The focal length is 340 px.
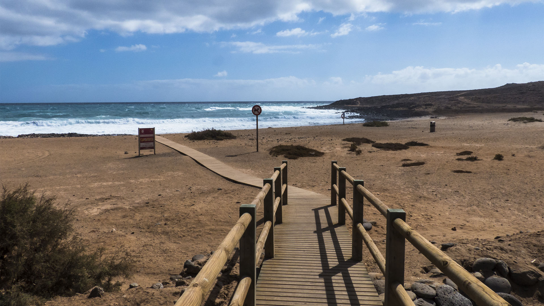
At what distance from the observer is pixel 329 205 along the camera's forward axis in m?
6.71

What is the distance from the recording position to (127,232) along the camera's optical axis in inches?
238

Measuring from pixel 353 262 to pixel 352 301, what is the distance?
0.91m

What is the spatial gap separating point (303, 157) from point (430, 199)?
6838mm

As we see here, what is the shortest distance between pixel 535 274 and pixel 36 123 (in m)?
45.0

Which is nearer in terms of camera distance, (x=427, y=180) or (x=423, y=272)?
(x=423, y=272)

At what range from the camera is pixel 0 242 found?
3289mm

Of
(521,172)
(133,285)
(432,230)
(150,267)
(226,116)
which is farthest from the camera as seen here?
(226,116)

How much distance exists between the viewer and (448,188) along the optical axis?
29.4ft

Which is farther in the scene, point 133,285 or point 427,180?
point 427,180

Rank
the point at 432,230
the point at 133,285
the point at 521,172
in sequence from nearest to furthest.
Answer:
1. the point at 133,285
2. the point at 432,230
3. the point at 521,172

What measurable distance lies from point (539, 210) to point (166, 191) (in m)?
8.52

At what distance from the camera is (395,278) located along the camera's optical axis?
94.1 inches

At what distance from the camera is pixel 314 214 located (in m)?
6.06

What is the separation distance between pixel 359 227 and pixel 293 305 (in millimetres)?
1254

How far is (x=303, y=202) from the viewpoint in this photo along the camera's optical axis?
22.7 feet

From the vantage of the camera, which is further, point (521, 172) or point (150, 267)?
point (521, 172)

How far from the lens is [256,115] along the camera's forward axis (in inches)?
666

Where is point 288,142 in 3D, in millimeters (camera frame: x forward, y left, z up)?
(19609, -927, 599)

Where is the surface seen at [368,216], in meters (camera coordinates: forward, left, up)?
(6.77, -1.93, -1.27)

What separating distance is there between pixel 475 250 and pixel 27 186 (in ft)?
18.4

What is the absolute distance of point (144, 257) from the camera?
504 cm

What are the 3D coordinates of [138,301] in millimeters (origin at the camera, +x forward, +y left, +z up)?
(3301, 1299, -1448)
